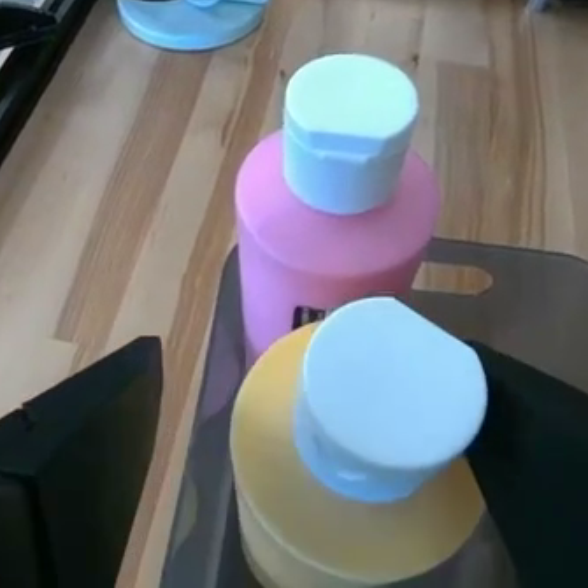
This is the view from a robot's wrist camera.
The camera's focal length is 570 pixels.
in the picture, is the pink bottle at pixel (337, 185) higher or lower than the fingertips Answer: higher
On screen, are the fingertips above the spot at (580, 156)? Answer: no
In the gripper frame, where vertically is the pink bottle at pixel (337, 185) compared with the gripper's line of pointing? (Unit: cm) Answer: 3.3 up
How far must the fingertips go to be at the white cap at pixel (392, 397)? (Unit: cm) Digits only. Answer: 3.0
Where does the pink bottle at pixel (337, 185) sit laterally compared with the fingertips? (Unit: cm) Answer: 0.6 right
